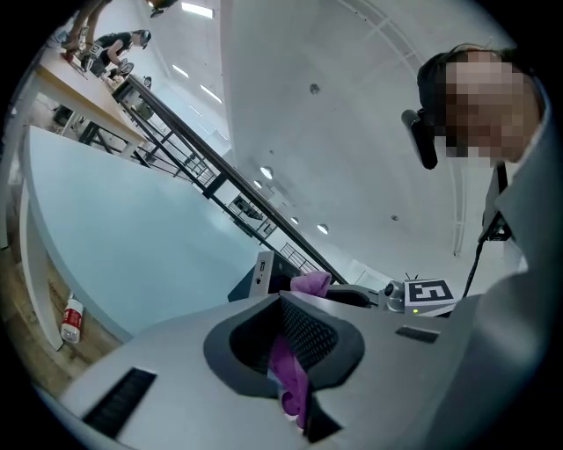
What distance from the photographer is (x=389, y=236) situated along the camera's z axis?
336.6 cm

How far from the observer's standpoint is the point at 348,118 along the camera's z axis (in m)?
2.089

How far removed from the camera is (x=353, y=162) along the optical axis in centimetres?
281.1

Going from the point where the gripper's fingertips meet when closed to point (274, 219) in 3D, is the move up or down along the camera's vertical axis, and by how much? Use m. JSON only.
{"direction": "up", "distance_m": 0.096}

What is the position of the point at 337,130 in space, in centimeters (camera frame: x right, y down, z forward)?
(125.6, -212.1, 247.6)

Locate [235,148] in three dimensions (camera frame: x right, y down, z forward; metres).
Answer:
(-1.763, -2.958, 4.536)

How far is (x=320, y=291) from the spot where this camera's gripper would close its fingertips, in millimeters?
99

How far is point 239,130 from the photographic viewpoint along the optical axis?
3.398 meters

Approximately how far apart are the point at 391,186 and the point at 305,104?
2.734 meters

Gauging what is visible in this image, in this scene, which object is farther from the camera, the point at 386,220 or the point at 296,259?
the point at 296,259

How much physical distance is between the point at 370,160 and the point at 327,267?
2714 millimetres

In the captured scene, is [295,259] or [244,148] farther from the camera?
[295,259]

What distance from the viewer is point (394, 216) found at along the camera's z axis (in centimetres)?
283.7

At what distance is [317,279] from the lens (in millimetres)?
185

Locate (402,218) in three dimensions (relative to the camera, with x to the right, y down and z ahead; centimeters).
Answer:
(306.5, -16.4, 267.0)

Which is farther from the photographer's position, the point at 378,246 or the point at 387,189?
the point at 378,246

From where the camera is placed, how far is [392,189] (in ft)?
8.121

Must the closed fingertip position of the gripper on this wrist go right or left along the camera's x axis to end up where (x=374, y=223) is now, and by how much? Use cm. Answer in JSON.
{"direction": "right", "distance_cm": 281.4}

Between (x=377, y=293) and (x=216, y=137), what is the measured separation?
638.1 cm

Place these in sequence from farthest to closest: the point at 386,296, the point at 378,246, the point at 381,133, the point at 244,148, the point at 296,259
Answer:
the point at 296,259 → the point at 244,148 → the point at 378,246 → the point at 381,133 → the point at 386,296

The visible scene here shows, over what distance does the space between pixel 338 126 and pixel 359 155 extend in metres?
0.809

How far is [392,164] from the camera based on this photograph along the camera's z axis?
214.8cm

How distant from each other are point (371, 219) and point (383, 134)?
2.392 meters

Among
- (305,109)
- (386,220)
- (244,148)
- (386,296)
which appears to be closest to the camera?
(386,296)

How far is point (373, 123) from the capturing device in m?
1.841

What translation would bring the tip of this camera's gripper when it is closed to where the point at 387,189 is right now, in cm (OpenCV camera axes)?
(248.8, -89.0, 246.9)

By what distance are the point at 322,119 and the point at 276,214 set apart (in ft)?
9.634
